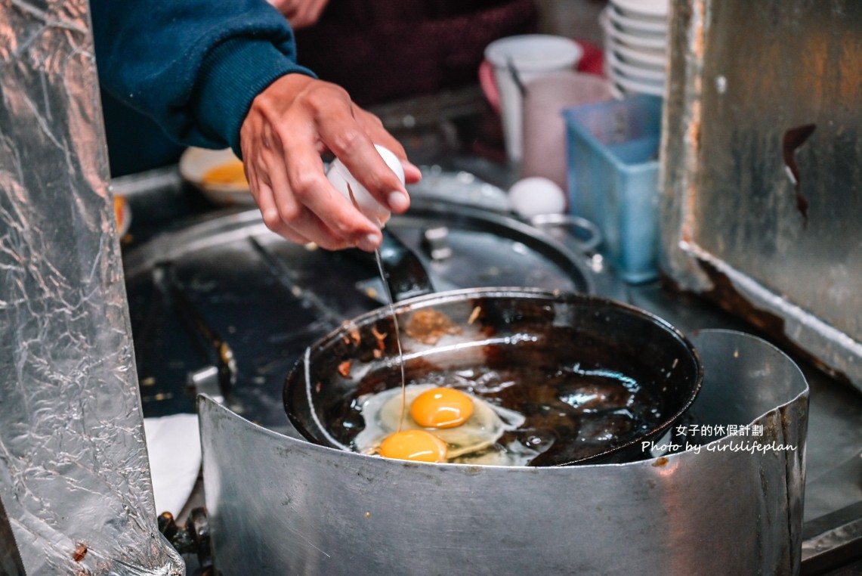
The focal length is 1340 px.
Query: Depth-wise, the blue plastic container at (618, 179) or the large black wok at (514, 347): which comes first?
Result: The large black wok.
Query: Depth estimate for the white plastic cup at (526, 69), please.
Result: 51.5 in.
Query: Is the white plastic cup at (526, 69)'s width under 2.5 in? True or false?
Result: False.
